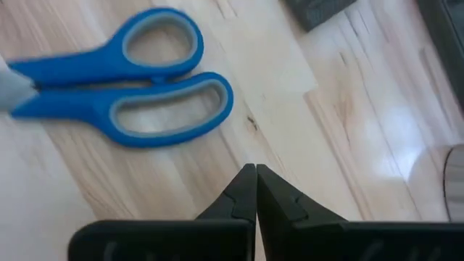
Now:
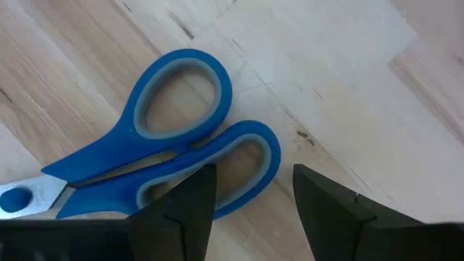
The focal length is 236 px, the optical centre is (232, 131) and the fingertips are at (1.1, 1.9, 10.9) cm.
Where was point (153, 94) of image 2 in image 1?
[142, 33]
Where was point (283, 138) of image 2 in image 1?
[237, 117]
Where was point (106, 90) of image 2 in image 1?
[106, 26]
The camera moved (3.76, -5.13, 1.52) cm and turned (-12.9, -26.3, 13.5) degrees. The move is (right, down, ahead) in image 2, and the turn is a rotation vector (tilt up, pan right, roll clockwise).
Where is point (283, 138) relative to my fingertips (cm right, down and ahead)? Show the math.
Match in image 1: (237, 117)
Lens distortion: small
Corrected for the turn = (237, 117) rotated by (12.9, 26.3, -13.5) degrees = (346, 41)
Shift in y = 41 - 138 = -97 px
Pixels from centre = 41 - 131 = -90 px
Depth = (focal length * move down - pixels from centre * move ahead) / shift = (236 * (-5.13) - (-90) * 1.52) / (-97) = (-1210.68 - (-136.8)) / (-97) = -1073.88 / (-97) = 11.1 cm
Right of the camera = (x - centre x) * depth / focal length = (283 - 232) * 11.1 / 236 = 2.4 cm
Down from the camera = (y - centre y) * depth / focal length = (138 - 131) * 11.1 / 236 = 0.3 cm
From the fingertips = (right, down, depth) - fingertips = (2.4, 0.3, 11.1) - (1.1, 1.9, 10.9) = (1.3, -1.6, 0.2) cm
Is that point where the fingertips would close? maybe
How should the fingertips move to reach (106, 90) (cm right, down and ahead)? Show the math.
Match in image 1: (106, 26)
Lens distortion: small
Corrected for the turn = (106, 26) rotated by (12.9, 26.3, -13.5) degrees = (192, -3)
Shift in y = -3 - 90 = -93 px
Pixels from centre = -3 - 131 = -134 px
Depth = (focal length * move down - pixels from centre * move ahead) / shift = (236 * (-5.13) - (-134) * 1.52) / (-93) = (-1210.68 - (-203.68)) / (-93) = -1007 / (-93) = 10.8 cm
Right of the camera = (x - centre x) * depth / focal length = (106 - 232) * 10.8 / 236 = -5.8 cm
Down from the camera = (y - centre y) * depth / focal length = (90 - 131) * 10.8 / 236 = -1.9 cm
From the fingertips = (right, down, depth) - fingertips = (-5.8, -1.9, 10.8) - (1.1, 1.9, 10.9) = (-6.9, -3.8, -0.1) cm
Is that point where the fingertips would close? no
